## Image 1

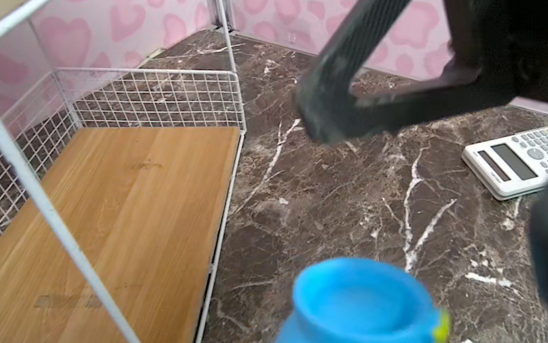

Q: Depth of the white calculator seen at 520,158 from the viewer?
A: 399 millimeters
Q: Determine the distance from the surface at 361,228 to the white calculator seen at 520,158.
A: 207 millimeters
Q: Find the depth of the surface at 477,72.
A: 116 millimeters
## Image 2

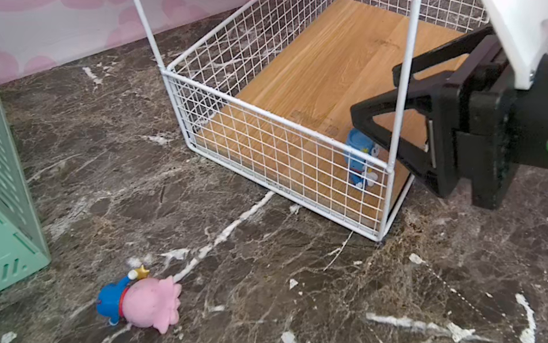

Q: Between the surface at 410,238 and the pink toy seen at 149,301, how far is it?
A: 190 millimeters
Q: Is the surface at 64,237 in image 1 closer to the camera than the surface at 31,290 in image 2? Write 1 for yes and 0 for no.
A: 1
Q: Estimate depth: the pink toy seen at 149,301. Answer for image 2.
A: 268 millimeters
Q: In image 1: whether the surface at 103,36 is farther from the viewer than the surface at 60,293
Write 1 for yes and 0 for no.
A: 1
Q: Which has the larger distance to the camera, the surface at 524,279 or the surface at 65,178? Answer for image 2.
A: The surface at 65,178
